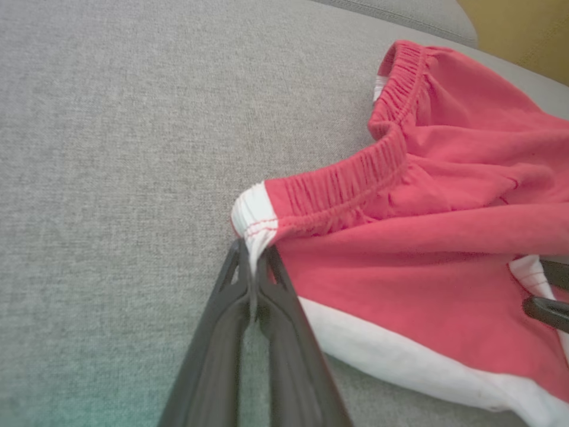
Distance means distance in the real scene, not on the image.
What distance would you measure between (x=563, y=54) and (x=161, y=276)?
0.81 m

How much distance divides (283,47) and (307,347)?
0.21m

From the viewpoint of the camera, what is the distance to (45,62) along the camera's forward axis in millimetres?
132

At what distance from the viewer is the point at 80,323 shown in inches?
3.36

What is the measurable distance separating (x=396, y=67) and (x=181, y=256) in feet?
0.50

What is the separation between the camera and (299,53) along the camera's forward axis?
0.690 ft

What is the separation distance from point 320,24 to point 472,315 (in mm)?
248

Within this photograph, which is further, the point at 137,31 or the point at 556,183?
the point at 556,183

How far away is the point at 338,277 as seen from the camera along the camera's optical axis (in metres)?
0.11

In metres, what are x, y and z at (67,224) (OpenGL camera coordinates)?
(-0.080, -0.004, -0.098)

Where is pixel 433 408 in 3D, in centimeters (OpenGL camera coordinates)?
(6.1, -7.9, -11.8)

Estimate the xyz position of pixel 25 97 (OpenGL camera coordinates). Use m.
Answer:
(-0.117, 0.053, -0.118)

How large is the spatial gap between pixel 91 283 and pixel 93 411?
0.131 feet

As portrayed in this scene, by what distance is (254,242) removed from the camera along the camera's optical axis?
0.309 feet

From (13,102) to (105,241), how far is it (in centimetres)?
8.2

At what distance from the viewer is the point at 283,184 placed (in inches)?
4.23

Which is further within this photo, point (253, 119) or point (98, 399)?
point (253, 119)

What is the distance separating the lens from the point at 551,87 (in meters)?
0.42

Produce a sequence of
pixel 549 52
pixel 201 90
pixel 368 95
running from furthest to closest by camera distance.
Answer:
pixel 549 52
pixel 368 95
pixel 201 90

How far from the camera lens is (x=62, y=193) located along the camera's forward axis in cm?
10.2

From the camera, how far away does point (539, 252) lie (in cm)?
14.0

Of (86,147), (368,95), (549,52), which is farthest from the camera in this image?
(549,52)

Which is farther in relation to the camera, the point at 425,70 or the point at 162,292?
the point at 425,70
